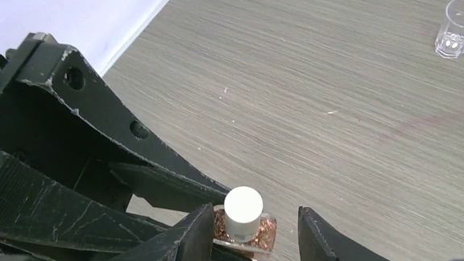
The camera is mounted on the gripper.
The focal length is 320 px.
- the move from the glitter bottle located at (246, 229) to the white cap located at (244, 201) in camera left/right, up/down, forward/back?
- Left 0 millimeters, up 12 millimeters, back 6 millimeters
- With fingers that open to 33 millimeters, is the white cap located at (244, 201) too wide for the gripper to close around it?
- No
